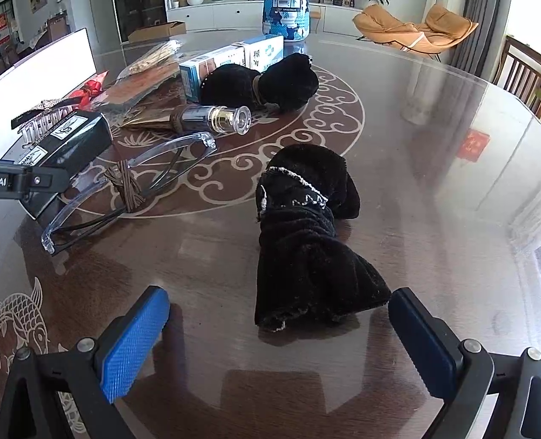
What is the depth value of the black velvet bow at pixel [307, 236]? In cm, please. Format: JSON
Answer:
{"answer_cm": 9.2}
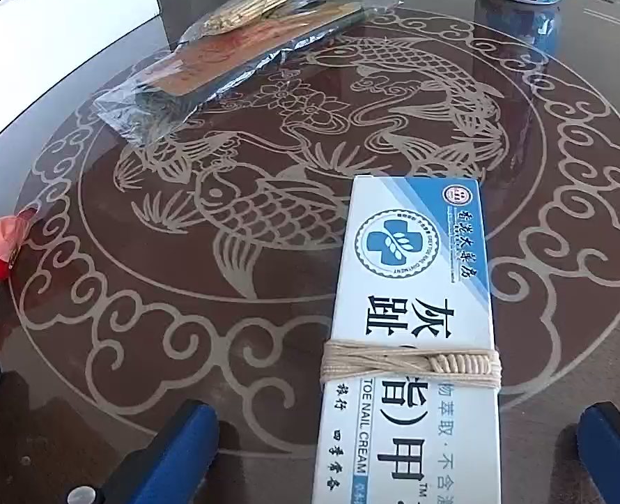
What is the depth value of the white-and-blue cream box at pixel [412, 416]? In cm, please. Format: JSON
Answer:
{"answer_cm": 8.8}
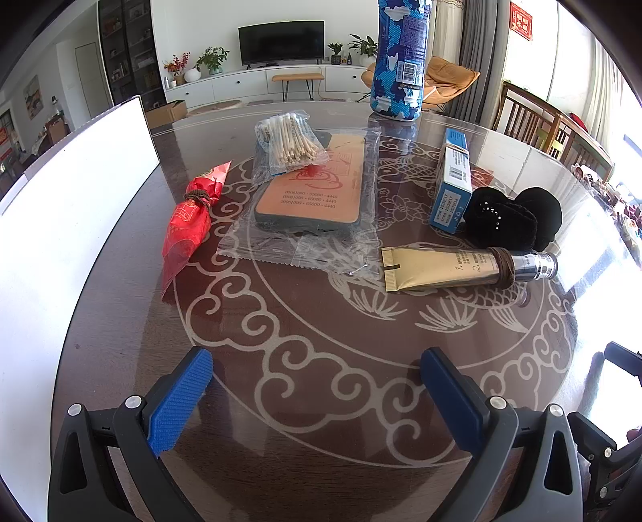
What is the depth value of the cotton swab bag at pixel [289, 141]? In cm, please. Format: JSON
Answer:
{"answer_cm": 20.0}
